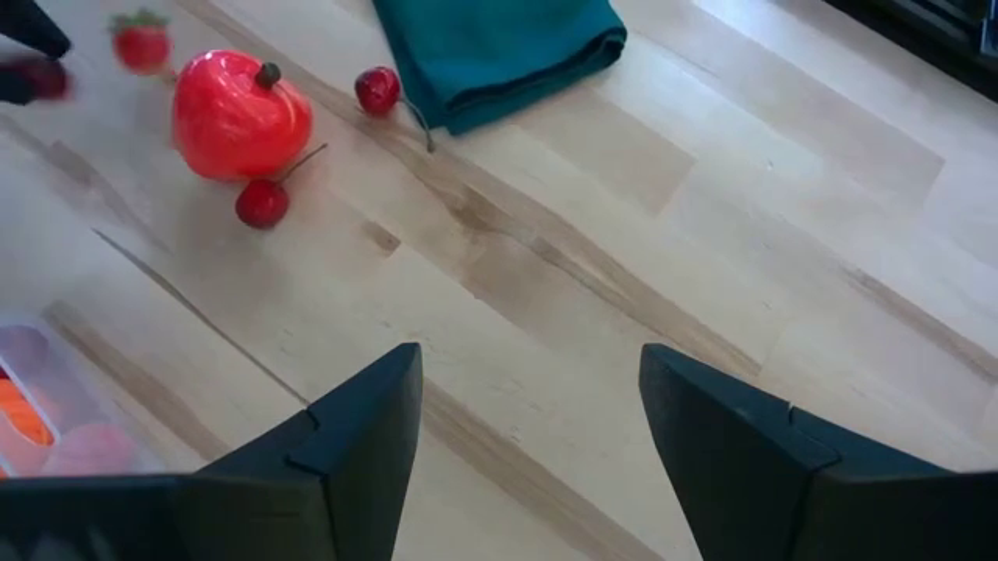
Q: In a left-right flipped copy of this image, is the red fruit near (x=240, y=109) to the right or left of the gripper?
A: Right.
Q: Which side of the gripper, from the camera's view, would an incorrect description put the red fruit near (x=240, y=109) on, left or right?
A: Right.
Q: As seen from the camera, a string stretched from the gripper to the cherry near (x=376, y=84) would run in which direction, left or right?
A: Left.
